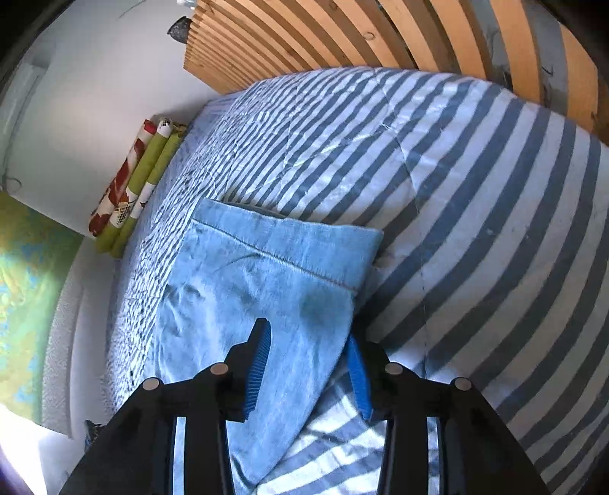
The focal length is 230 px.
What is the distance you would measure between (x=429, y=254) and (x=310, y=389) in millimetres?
109

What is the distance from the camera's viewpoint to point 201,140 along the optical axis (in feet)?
2.011

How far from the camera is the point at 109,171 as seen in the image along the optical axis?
1120 millimetres

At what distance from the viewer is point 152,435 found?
43mm

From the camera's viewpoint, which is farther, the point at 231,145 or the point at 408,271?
the point at 231,145

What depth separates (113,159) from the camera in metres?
1.092

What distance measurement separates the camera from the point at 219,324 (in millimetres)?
197

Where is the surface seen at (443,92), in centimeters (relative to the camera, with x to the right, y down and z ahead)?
(12.3, -15.0, 13.4)

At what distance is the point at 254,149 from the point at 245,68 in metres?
0.445

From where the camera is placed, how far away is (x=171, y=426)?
57mm

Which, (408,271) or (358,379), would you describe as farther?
(408,271)

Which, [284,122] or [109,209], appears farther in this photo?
[109,209]

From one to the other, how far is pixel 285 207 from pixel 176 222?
0.309 metres

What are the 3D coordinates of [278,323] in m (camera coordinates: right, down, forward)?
(-0.017, 0.040, 0.163)

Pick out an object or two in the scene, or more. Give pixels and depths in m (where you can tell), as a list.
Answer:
- wooden slatted headboard (362, 34)
- blue-and-white striped bedcover (475, 190): 0.109 m

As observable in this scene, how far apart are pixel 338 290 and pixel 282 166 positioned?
16.6cm

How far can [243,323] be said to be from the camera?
182 mm

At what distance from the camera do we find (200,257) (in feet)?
0.810
